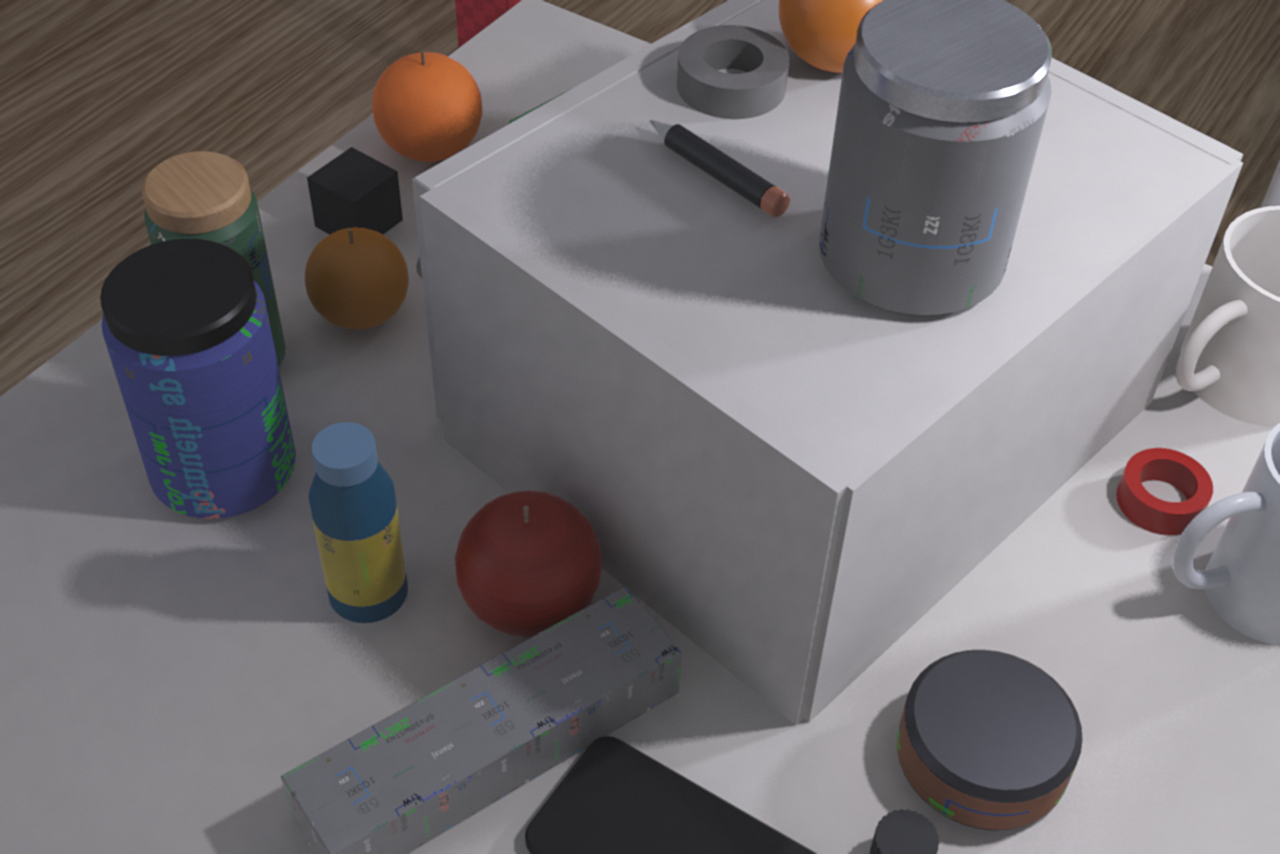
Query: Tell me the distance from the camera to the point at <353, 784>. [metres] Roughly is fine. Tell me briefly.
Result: Approximately 0.72 m.
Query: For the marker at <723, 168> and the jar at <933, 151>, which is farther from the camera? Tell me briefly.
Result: The marker.
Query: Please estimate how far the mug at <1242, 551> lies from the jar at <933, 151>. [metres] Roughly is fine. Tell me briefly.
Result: Around 0.30 m, point to point.
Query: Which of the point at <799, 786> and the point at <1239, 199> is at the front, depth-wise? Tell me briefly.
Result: The point at <799, 786> is nearer.
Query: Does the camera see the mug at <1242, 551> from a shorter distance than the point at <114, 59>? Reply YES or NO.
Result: YES
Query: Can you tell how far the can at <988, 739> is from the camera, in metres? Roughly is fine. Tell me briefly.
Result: It's about 0.75 m away.
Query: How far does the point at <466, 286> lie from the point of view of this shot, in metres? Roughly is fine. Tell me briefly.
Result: It's about 0.80 m away.
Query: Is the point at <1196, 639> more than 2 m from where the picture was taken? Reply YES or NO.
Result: NO
